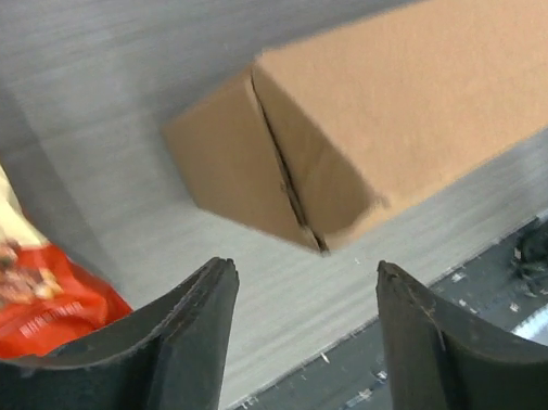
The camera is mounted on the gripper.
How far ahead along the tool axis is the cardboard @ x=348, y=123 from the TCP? About 1.9 cm
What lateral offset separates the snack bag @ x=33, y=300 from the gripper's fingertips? Left: 14.4 cm
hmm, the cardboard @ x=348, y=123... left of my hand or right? Right
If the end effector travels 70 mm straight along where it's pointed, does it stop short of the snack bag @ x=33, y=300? No
